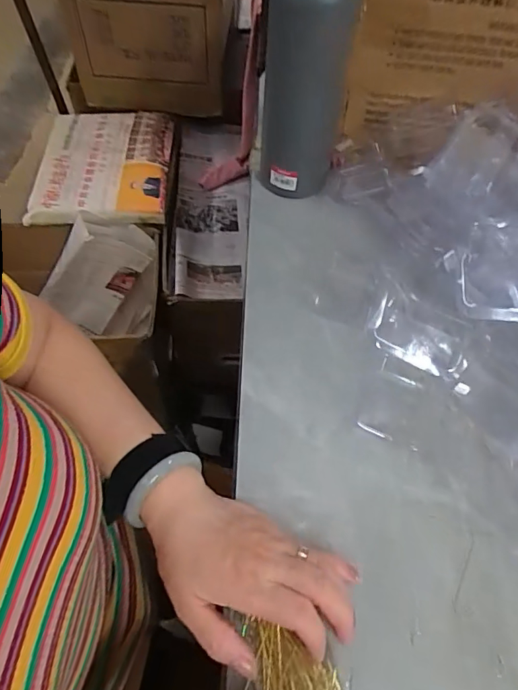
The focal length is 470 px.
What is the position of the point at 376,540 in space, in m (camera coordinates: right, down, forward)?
(0.091, 0.151, 0.366)

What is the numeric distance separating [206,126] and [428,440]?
40.25 inches

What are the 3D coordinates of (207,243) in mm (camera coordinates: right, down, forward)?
(-113, -223, 1037)

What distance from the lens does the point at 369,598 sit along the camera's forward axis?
342 millimetres

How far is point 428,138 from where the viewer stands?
569 mm

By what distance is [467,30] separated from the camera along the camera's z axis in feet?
1.544

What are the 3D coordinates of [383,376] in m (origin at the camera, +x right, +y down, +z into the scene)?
(0.116, 0.030, 0.442)

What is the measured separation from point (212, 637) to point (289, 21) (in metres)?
0.522

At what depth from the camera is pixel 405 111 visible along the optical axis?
0.549m

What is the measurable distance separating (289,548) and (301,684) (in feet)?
0.258

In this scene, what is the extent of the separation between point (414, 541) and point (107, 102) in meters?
1.193

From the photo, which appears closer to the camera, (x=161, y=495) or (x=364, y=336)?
(x=161, y=495)

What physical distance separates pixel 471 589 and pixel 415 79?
0.498 metres

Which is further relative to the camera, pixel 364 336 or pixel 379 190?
pixel 379 190

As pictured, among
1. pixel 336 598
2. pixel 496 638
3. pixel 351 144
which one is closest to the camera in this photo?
pixel 336 598

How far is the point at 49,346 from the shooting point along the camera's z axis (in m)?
0.388

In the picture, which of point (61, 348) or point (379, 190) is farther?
point (379, 190)

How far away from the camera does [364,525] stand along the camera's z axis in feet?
1.218

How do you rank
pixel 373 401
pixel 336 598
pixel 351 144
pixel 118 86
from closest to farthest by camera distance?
pixel 336 598 → pixel 373 401 → pixel 351 144 → pixel 118 86

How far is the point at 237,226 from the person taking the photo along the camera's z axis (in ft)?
3.459

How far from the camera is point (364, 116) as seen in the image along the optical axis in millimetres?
568

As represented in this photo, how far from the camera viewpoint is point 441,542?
36.8cm

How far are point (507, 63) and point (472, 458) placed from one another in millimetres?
408
